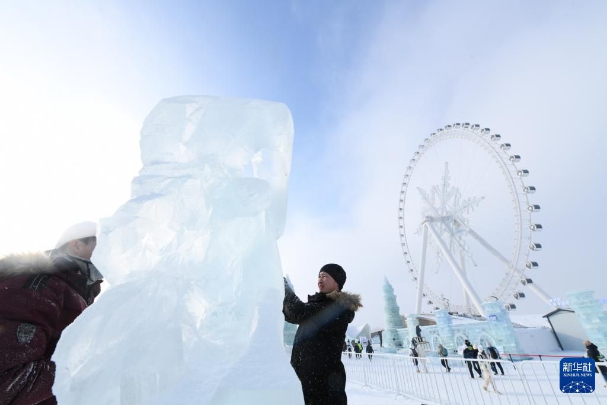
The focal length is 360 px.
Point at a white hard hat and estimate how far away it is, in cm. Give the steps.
Position in the image: (77, 232)
Endpoints: (54, 245), (96, 224)
Size in pixels = √((96 - 54)² + (245 - 224)²) = 47 px
Real size ≈ 30.3 cm
Depth = focal length · real size / size in pixels = 360 · 30.3 / 47 = 232.1 cm
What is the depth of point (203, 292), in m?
2.14
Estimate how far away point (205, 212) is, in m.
2.21
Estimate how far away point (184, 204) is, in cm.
219.5
